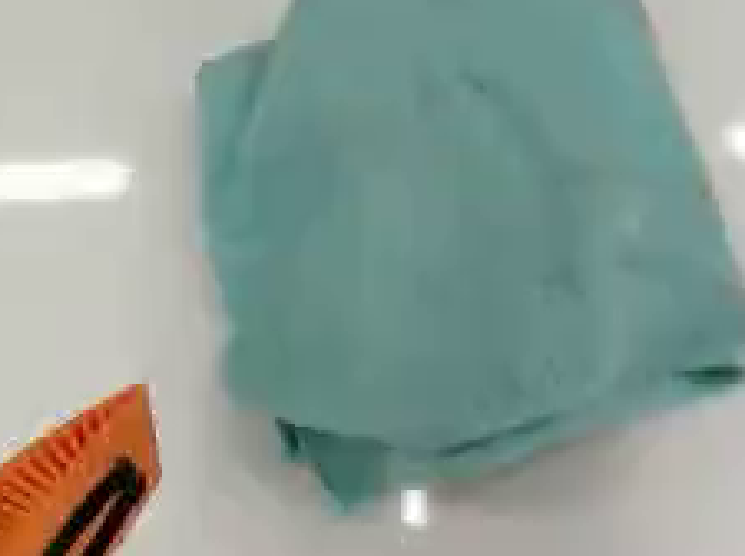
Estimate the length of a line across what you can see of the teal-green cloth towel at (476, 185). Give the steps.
True span ~ 19.7 cm
Opposite edges: (217, 274), (677, 116)
Apparent span = sqrt((677 - 217)**2 + (274 - 116)**2) = 486 px
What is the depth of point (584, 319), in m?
0.29
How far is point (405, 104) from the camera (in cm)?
30.0
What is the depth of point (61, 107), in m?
0.34
